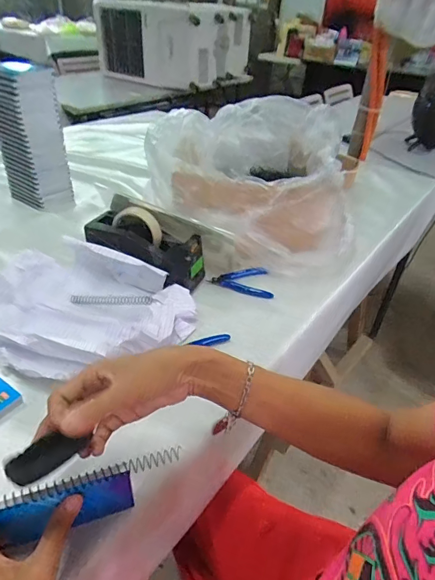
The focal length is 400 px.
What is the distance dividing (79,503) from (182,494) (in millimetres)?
157

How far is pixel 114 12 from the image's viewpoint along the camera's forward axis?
229.1 centimetres

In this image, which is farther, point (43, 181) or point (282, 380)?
point (43, 181)

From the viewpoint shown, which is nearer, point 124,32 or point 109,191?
point 109,191

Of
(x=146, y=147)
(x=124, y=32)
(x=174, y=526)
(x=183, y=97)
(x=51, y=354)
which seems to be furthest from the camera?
(x=183, y=97)

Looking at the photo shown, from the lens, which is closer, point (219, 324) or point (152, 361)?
point (152, 361)

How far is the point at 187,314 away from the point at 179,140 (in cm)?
31.6

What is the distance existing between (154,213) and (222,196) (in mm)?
118

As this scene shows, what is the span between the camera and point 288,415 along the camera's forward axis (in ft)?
1.242

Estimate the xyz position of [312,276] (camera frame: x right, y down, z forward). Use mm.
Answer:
(168, -23, 703)

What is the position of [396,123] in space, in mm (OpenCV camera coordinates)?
(750, -697, 1661)

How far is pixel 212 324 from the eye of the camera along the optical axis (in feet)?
2.025

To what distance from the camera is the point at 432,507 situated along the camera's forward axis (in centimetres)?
26.0

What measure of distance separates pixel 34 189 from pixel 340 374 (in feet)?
3.653

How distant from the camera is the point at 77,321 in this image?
589 millimetres

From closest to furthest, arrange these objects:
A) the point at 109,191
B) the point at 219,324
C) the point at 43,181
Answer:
the point at 219,324 < the point at 43,181 < the point at 109,191

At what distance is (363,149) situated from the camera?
49.87 inches

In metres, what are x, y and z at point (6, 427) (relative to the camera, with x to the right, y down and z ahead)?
(-0.245, 0.159, 0.462)

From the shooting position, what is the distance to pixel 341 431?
1.230 feet

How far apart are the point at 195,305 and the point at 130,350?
153mm

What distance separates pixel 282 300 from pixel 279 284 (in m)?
0.041

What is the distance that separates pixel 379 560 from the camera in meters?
0.271

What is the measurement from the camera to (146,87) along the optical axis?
2611 millimetres
